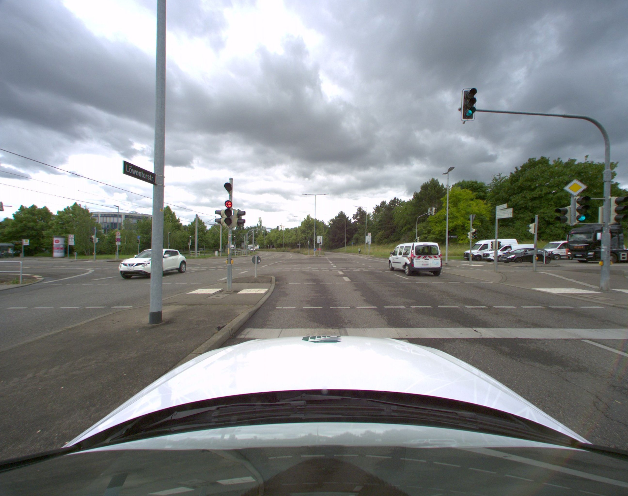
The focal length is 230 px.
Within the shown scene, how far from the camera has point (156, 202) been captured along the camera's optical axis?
435 cm

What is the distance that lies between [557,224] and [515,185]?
32.2 feet

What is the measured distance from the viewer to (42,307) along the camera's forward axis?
621cm

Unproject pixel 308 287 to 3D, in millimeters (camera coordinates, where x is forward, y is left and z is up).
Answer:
(9097, 389, -1555)

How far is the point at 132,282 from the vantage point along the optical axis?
1115cm

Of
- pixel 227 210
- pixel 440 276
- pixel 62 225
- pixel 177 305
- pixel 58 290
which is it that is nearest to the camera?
pixel 177 305

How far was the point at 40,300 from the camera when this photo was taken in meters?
7.24

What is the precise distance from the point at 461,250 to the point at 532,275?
28.5 meters

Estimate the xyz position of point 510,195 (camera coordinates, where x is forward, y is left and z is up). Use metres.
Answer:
(46.46, -38.03, 9.95)

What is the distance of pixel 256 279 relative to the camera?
35.2 feet

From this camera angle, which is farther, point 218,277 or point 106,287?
point 218,277

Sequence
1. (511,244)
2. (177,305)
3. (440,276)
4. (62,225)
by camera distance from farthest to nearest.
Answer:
1. (62,225)
2. (511,244)
3. (440,276)
4. (177,305)

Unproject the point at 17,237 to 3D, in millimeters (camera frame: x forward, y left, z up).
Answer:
(51411, 65812, 2017)

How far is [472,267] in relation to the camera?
18.1 meters

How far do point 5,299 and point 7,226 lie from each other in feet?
266

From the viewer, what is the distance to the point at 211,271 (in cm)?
1600

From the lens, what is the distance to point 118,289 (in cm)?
914

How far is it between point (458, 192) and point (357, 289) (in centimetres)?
4772

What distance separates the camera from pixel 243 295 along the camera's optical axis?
7.42 m

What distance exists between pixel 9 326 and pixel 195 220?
236 feet

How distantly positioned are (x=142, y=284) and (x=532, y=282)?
16.6 m

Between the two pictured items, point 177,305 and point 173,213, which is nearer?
point 177,305

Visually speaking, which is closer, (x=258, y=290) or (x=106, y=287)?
(x=258, y=290)
